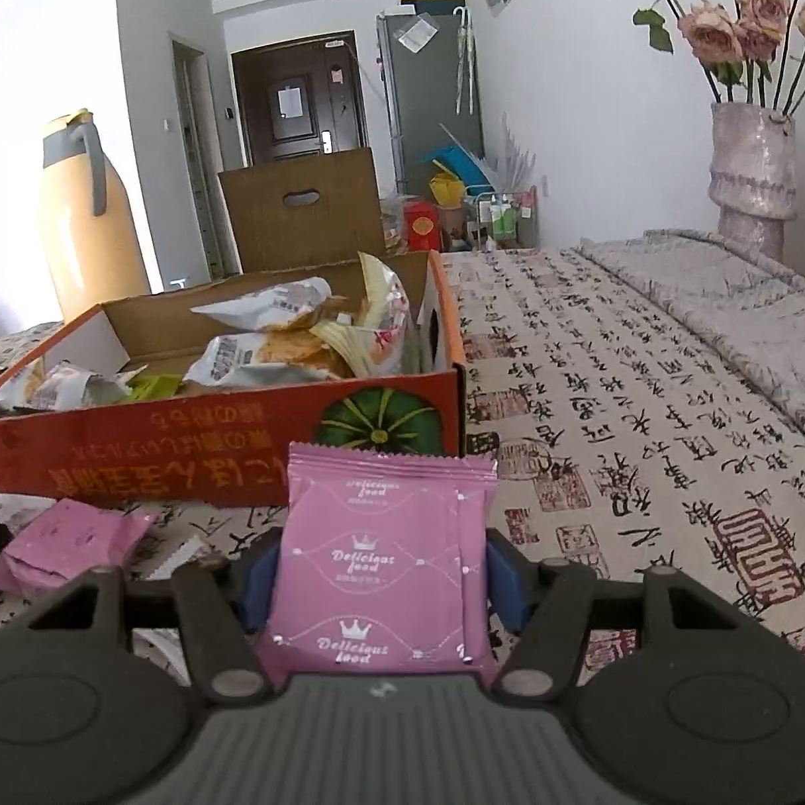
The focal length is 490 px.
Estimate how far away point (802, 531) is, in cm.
17.4
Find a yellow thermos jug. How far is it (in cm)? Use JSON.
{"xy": [91, 244], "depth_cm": 52.4}
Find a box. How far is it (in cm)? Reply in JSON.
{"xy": [304, 211], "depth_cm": 113.6}
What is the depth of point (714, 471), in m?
0.224
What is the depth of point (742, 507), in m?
0.197
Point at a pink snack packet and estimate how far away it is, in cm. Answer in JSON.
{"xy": [72, 537], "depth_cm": 20.8}
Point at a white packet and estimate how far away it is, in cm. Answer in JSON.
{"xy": [282, 307], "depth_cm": 24.8}
